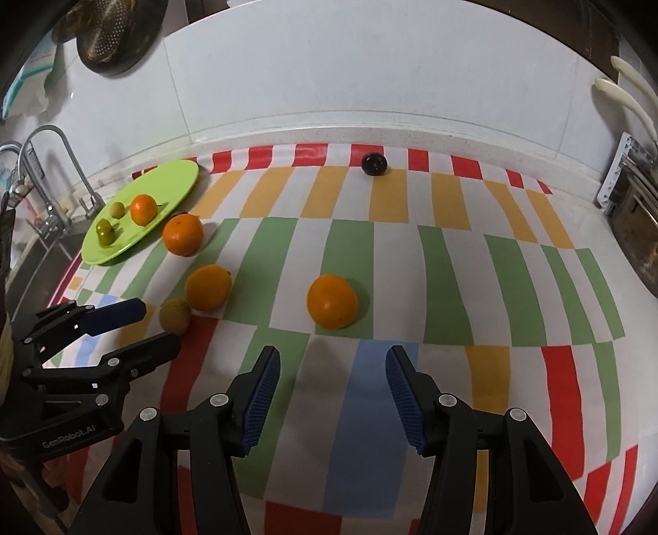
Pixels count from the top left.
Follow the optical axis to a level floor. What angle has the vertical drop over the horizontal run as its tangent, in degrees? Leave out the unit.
49
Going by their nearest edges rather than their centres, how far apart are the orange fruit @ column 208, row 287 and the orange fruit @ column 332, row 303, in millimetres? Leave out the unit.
57
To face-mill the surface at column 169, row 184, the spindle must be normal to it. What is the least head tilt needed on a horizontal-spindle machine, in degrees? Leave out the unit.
76
